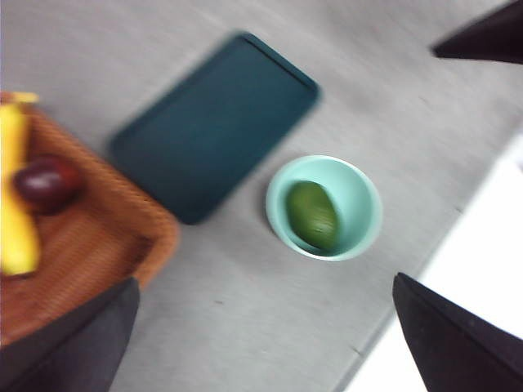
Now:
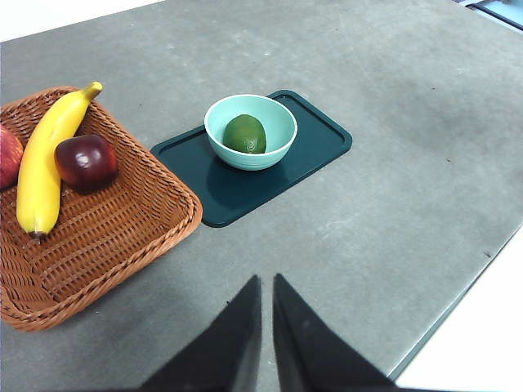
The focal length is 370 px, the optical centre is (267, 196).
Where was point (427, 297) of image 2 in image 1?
[399, 264]
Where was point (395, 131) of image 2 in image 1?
[366, 71]
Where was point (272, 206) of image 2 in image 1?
[245, 191]
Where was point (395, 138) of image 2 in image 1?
[366, 81]
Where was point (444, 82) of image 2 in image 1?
out of view
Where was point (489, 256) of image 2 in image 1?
[459, 210]
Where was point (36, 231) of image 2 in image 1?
[19, 277]
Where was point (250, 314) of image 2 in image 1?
on the gripper
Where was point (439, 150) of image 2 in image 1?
[413, 89]
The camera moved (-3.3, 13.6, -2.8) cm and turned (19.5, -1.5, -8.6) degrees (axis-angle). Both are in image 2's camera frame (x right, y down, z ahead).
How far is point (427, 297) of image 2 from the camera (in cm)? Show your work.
Same point in image 1: (399, 264)
Lens distortion: small
With the camera's turn undone = (399, 264) rotated by (-19.5, 1.5, 8.6) degrees = (406, 434)
Parallax in y = 434 - 297 = 137 px
Pixels from centre = 434 - 196 = 238 px
Depth = (focal length × move down - pixels from centre × move ahead) / parallax = (370 × 13.6 - 238 × (-2.8)) / 137 = (5032 - (-666.4)) / 137 = 5698.4 / 137 = 41.6 cm
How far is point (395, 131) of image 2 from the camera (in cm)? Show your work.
Same point in image 1: (366, 71)
Lens distortion: small
With the camera's turn undone = (366, 71) rotated by (-19.5, 1.5, 8.6) degrees = (379, 217)
Parallax in y = 217 - 131 = 86 px
Pixels from centre = 217 - 196 = 21 px
Depth = (focal length × move down - pixels from centre × move ahead) / parallax = (370 × 13.6 - 21 × (-2.8)) / 86 = (5032 - (-58.8)) / 86 = 5090.8 / 86 = 59.2 cm
